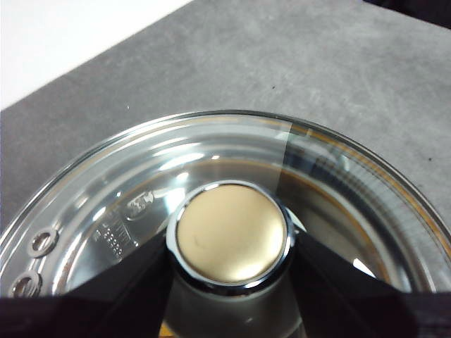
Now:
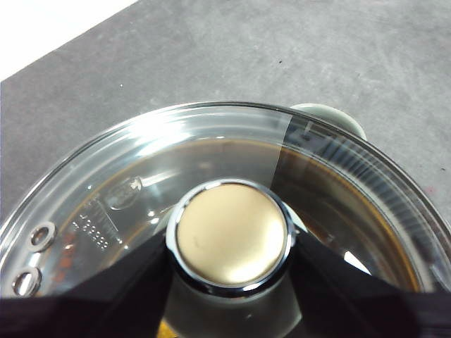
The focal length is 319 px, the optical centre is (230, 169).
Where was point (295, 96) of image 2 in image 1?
hidden
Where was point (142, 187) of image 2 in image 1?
[154, 199]
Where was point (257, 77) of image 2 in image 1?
[252, 100]
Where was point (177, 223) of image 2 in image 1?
moved
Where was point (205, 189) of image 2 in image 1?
moved
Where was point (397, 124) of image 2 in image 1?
[378, 144]
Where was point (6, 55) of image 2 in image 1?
[21, 78]
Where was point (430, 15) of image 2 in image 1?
[410, 45]
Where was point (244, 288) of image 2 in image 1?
moved
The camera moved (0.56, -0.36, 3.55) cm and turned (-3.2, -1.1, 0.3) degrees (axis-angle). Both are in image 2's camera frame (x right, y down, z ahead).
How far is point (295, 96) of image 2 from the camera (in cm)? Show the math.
In image 1: hidden, so can't triangulate
Depth ≈ 42.8 cm
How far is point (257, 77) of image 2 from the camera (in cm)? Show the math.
In image 1: (252, 100)
Lens distortion: small
Without the rotation = (252, 100) rotated by (3.2, 1.1, -0.3) degrees = (258, 81)
Disparity in y = 81 - 77 = 4 px, too small to triangulate
Depth ≈ 44.9 cm
